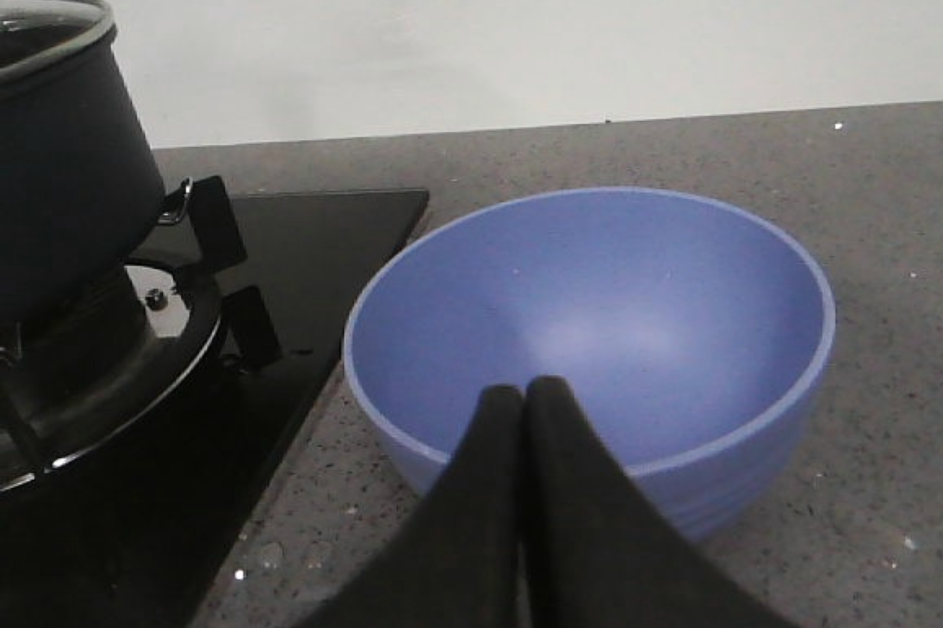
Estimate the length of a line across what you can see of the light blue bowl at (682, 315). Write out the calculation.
Physical span: about 14.1 cm
Opposite edges: (355, 308), (814, 388)
Span in pixels = sqrt((814 - 355)^2 + (388 - 308)^2) = 466 px
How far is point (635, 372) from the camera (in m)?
0.307
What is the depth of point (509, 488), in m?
0.085
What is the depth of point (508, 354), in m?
0.309
